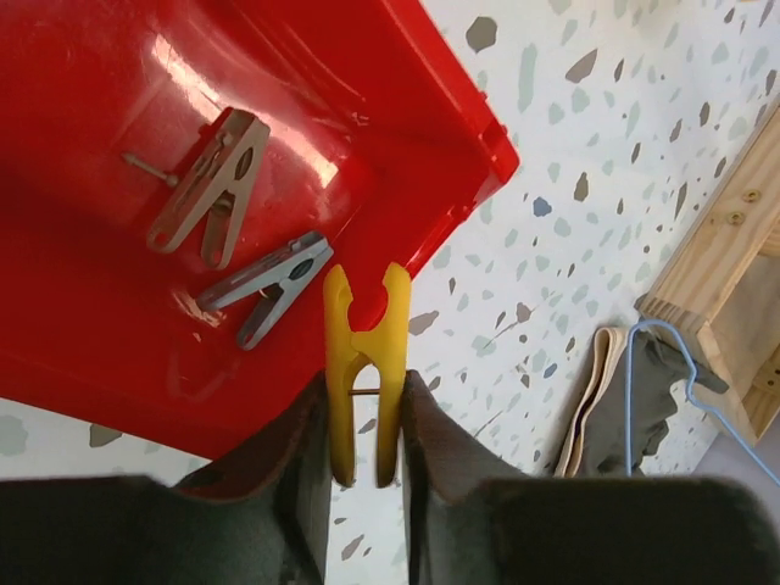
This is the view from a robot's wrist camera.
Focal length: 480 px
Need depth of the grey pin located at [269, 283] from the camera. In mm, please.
183 mm
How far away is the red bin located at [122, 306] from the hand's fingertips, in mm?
88 mm
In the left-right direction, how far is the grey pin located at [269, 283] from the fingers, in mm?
Left by 41 mm
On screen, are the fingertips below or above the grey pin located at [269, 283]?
Below
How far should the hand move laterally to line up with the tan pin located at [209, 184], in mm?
Left by 54 mm
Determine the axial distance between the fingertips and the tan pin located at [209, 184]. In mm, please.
52 mm
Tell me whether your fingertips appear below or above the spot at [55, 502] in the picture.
Above
